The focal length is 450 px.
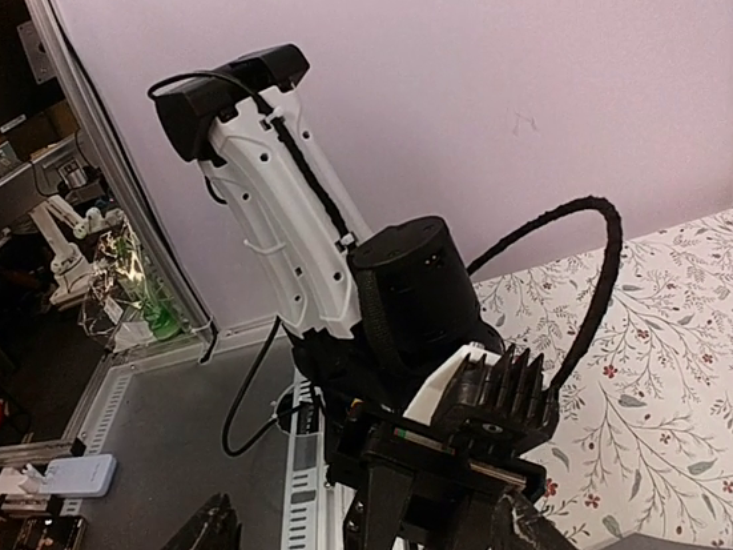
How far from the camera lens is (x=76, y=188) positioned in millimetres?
737

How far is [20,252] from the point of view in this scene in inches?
106.27

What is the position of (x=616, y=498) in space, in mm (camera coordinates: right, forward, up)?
(234, 343, -206)

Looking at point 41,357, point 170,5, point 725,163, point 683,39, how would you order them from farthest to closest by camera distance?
point 41,357 > point 725,163 > point 683,39 > point 170,5

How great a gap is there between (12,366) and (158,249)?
3.107 meters

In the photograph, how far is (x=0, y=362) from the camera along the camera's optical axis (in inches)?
101.49

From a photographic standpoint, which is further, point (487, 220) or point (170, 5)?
point (487, 220)

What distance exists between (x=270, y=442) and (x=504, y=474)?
1.319 feet

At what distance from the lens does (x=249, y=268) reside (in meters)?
0.701

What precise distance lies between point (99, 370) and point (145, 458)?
330 mm

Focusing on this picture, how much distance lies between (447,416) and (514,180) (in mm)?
568

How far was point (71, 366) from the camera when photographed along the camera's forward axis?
2.361 meters

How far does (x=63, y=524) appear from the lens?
0.462 meters

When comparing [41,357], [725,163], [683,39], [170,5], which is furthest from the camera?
[41,357]

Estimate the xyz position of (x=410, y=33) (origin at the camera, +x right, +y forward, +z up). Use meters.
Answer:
(0.058, 0.527, 0.309)

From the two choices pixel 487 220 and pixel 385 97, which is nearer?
pixel 385 97

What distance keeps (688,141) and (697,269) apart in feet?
0.778

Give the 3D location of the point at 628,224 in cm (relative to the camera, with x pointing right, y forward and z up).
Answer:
(45.1, 69.0, 8.8)

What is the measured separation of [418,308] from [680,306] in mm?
466

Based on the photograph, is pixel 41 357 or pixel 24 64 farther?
pixel 41 357

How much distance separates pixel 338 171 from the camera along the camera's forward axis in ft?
2.048

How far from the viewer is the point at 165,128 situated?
13.13 inches

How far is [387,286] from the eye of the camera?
232 millimetres
